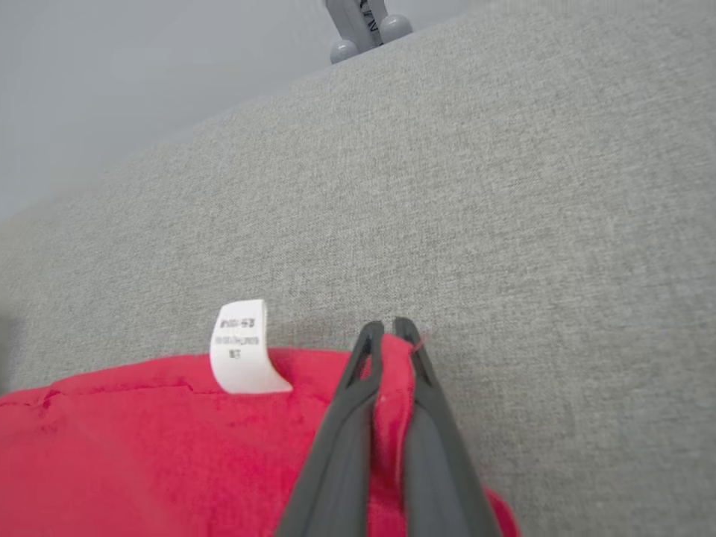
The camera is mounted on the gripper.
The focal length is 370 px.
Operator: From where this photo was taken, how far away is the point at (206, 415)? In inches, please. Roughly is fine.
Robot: 5 inches
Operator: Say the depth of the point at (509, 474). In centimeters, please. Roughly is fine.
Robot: 9 centimeters
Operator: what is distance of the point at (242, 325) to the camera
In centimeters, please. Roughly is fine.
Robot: 11 centimeters
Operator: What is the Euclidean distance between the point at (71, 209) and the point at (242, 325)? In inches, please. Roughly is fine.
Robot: 11 inches
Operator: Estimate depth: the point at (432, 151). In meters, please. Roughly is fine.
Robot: 0.16 meters
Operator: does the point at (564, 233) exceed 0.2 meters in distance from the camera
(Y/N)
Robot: N
